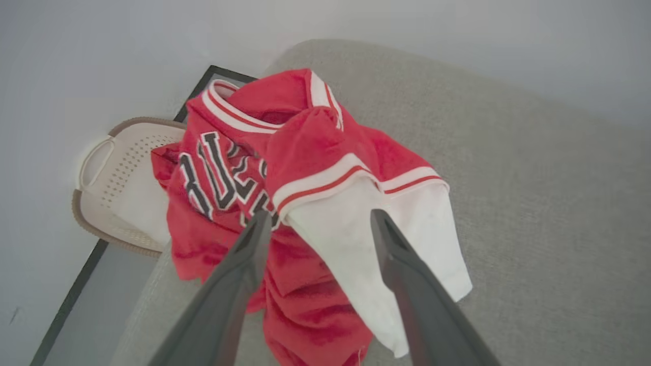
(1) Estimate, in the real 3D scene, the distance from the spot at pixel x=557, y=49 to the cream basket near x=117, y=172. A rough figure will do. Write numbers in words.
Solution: thirty-two inches
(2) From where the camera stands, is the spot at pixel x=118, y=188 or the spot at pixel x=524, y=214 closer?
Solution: the spot at pixel x=524, y=214
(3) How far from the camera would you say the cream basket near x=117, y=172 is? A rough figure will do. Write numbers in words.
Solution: twenty-one inches
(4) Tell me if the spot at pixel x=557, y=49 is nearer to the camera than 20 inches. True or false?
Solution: true
